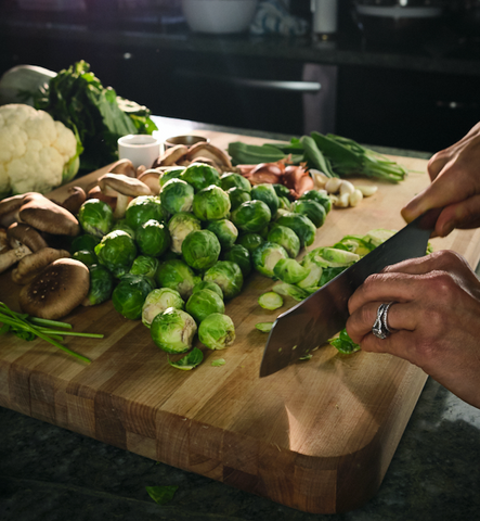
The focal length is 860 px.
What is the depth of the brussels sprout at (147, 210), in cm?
77.6
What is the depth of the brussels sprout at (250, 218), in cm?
78.6
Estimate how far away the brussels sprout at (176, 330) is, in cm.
66.3
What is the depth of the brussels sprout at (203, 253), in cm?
73.7
